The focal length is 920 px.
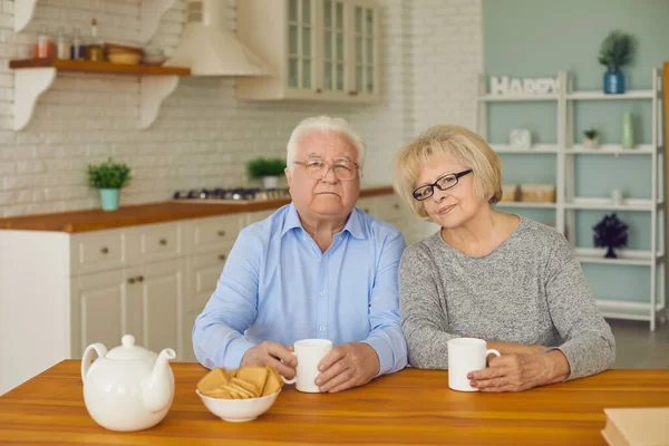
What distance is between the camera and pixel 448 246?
242 cm

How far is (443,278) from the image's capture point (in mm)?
2383

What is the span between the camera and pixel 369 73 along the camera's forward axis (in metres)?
7.60

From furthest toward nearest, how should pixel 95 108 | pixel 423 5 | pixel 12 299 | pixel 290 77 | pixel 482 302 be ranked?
pixel 423 5, pixel 290 77, pixel 95 108, pixel 12 299, pixel 482 302

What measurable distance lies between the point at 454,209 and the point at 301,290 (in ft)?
1.53

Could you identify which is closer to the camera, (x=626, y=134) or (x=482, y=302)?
(x=482, y=302)

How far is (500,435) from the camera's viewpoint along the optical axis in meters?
1.66

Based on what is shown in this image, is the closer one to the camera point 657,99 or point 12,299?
point 12,299

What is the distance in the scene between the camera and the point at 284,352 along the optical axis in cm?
199

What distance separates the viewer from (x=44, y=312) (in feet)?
14.1

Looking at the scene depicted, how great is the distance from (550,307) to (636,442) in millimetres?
912

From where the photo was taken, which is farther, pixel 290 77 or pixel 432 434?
pixel 290 77

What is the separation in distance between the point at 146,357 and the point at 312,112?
6.07m

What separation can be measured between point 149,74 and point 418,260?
11.0 feet

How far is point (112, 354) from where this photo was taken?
1.71 m

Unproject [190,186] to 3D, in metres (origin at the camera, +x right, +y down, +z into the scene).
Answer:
(-0.97, -0.24, 6.22)

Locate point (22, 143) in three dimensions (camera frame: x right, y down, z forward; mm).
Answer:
(-1634, -418, 4836)

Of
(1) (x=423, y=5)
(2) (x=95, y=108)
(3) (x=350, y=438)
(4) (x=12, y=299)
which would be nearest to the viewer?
(3) (x=350, y=438)

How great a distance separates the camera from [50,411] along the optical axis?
185cm

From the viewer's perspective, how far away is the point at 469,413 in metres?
1.79

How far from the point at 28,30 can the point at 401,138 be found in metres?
3.71

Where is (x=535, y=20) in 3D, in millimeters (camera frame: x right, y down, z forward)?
(1595, -1604, 7309)

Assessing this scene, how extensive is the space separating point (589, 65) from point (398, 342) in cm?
545
